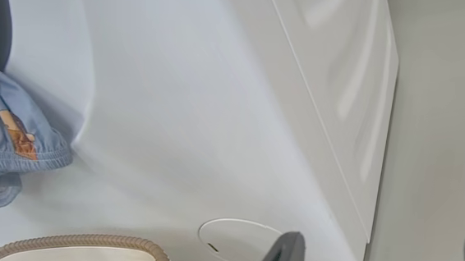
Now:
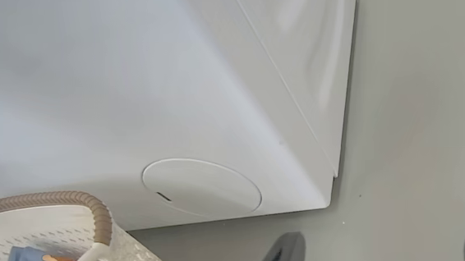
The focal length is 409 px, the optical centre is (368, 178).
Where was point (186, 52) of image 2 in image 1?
[268, 140]
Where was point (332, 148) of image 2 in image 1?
[367, 217]
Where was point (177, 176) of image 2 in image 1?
[230, 231]
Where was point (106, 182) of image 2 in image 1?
[164, 229]
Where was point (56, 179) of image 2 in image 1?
[120, 222]
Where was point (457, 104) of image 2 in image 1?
out of view
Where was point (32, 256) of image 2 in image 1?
out of view
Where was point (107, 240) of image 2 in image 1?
out of view
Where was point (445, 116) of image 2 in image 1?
out of view
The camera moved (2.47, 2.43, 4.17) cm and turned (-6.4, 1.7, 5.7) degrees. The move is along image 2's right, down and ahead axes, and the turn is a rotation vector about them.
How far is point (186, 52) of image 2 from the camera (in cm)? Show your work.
In image 1: (268, 140)
Lens distortion: small
With the camera's turn undone = (268, 140) rotated by (6.4, -1.7, -5.7) degrees = (248, 104)
Disparity in x = 248 - 186 = 62 px
Pixels from centre = 248 - 368 = -120 px
Depth = (focal length * move right - pixels from centre * move ahead) / disparity = (409 * 2.47 - (-120) * 4.17) / 62 = (1010.23 - (-500.4)) / 62 = 1510.63 / 62 = 24.4 cm
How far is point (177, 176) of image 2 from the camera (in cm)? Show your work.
In image 1: (230, 231)
Lens distortion: small
With the camera's turn undone = (230, 231) rotated by (6.4, -1.7, -5.7) degrees = (222, 199)
Disparity in x = 222 - 177 = 45 px
Pixels from centre = 222 - 368 = -146 px
Depth = (focal length * move right - pixels from centre * move ahead) / disparity = (409 * 2.47 - (-146) * 4.17) / 45 = (1010.23 - (-608.82)) / 45 = 1619.05 / 45 = 36.0 cm
